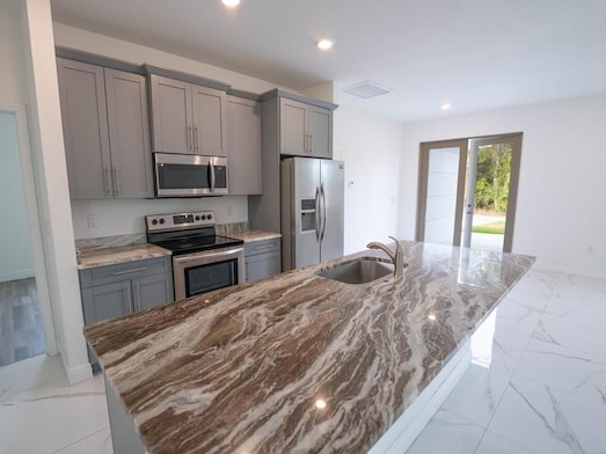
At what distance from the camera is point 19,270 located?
4504 mm

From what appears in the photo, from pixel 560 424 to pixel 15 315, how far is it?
4856mm

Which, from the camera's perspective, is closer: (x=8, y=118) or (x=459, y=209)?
(x=8, y=118)

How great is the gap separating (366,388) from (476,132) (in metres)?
5.84

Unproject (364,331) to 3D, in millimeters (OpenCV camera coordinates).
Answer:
(222, 388, 1160)

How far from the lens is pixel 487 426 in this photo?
1876 mm

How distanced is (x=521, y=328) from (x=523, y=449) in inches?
67.3

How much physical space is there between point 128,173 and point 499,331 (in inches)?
144

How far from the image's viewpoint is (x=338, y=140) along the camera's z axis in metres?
4.81

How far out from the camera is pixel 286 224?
132 inches

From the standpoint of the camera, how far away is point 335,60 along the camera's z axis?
318cm

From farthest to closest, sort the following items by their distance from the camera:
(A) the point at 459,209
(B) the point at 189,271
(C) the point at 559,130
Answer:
(A) the point at 459,209 → (C) the point at 559,130 → (B) the point at 189,271

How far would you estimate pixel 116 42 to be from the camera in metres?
2.60

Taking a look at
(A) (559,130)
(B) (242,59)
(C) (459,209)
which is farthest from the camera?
(C) (459,209)

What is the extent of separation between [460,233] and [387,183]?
1.61 m

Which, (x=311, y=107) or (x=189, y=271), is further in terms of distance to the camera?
(x=311, y=107)

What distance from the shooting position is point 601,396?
218 cm

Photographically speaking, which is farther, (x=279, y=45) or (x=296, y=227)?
(x=296, y=227)

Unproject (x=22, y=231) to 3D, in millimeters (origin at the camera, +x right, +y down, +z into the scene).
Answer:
(-4359, 62, 4513)

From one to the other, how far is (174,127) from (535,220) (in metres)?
5.40

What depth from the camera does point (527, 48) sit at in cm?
302

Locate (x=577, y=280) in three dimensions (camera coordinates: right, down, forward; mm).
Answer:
(3811, 759, 4620)

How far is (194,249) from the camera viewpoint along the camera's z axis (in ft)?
8.54
